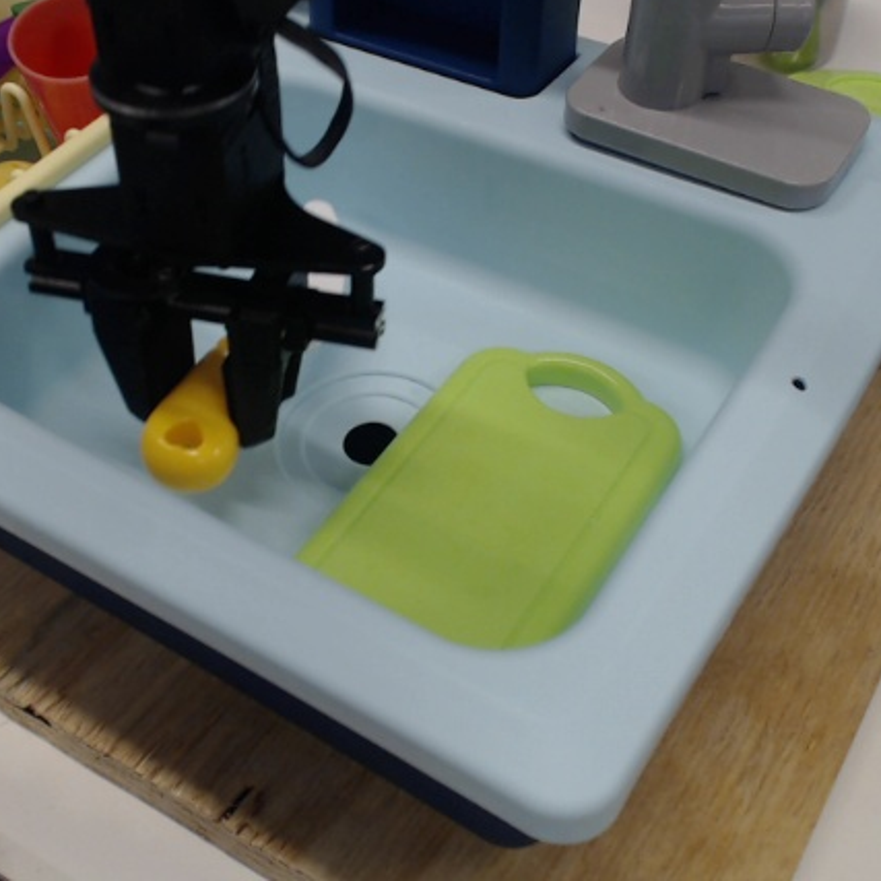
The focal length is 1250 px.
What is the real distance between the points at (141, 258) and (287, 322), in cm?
4.7
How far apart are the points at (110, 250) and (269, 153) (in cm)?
5.1
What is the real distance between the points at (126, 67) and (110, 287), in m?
0.066
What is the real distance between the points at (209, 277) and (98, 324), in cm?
3.3
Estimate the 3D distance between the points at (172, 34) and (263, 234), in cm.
6.3
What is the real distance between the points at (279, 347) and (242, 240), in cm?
3.0
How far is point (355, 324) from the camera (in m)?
0.330
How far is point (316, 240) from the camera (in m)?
0.324
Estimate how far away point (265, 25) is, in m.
0.289
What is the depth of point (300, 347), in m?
0.361
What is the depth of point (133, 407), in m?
0.363
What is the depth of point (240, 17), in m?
0.279
